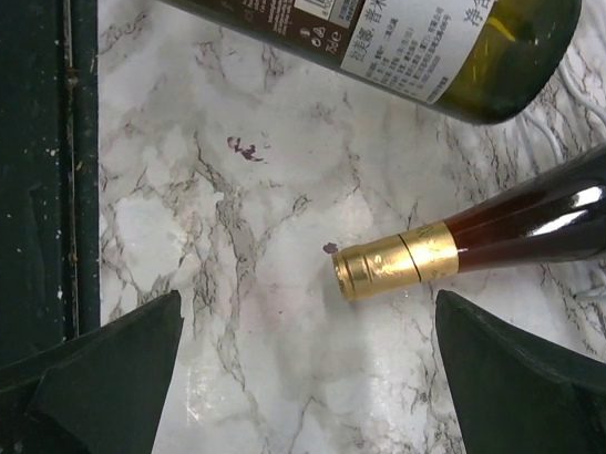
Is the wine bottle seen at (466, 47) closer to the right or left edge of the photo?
right
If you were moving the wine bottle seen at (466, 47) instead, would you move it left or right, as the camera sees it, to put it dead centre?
left
